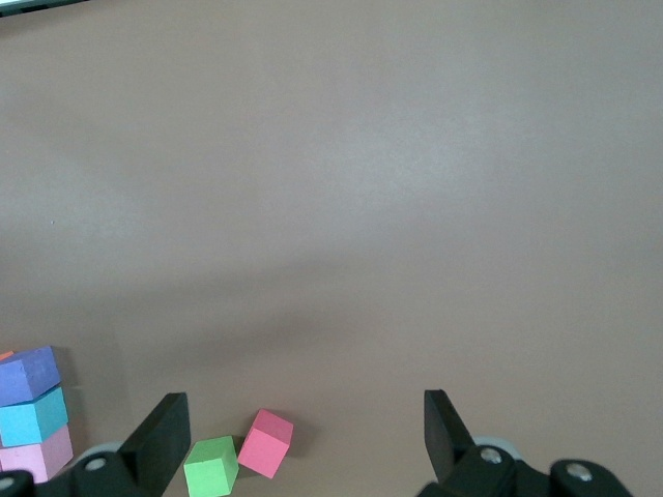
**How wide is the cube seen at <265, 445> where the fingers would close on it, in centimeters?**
about 5.9 centimeters

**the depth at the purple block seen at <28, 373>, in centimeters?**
about 58.2 centimeters

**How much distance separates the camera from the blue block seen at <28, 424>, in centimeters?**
about 58.3 centimeters

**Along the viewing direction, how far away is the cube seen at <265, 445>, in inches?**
about 22.9 inches

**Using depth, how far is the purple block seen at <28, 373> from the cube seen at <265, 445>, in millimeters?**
about 364 millimeters

